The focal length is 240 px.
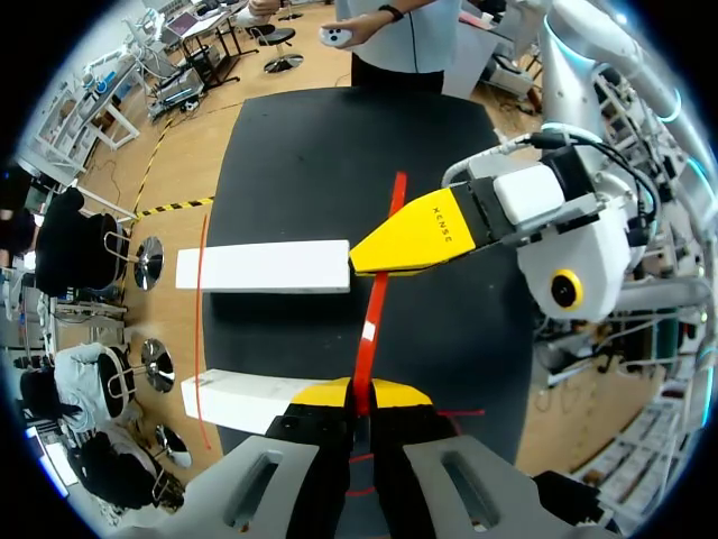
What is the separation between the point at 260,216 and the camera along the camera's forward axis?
16.61 inches

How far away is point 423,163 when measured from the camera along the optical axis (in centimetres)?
45.5

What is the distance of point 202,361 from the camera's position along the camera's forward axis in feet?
3.65

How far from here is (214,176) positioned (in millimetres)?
1257

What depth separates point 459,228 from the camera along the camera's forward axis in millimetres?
84

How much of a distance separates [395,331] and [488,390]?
9.46 inches

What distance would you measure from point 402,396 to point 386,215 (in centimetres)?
38.9

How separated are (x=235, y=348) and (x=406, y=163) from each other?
503 mm

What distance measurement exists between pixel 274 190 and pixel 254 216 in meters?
0.07

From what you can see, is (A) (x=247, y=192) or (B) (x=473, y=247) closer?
(B) (x=473, y=247)

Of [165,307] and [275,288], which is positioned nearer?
[275,288]

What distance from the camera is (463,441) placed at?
0.05m

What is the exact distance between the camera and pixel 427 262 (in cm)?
8.7

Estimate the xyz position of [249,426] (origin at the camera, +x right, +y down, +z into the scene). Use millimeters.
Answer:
(-166, 215, 266)

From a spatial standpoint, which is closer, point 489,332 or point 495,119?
point 489,332

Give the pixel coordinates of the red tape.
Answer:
(376, 297)

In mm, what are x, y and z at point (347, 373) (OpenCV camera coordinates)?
(-30, 167, 392)

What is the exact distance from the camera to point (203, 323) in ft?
1.26
